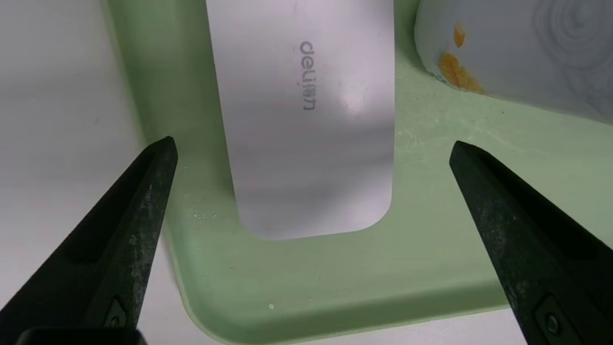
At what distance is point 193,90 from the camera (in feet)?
0.49

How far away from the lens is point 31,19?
136 millimetres

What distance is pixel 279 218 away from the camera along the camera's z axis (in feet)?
0.48

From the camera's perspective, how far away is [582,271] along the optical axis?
7.6 centimetres

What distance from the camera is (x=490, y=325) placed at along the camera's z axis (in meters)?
0.21

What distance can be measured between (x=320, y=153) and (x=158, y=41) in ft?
0.26

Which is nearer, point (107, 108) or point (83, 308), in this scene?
point (83, 308)

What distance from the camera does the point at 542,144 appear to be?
178 mm

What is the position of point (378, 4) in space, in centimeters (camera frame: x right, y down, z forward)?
(2.4, -5.5, 12.2)

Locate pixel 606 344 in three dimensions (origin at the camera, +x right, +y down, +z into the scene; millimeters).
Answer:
(51, 29, 67)

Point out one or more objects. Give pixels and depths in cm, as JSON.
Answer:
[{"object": "flat white case", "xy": [307, 126], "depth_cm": 13.0}]

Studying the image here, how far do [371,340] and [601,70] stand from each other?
0.18 m

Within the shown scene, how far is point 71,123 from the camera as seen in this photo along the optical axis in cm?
15.0

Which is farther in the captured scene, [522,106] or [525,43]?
[522,106]

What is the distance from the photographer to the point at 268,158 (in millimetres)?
134

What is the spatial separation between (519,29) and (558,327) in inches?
2.60

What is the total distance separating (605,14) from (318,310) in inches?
6.59

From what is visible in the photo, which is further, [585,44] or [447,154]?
[447,154]
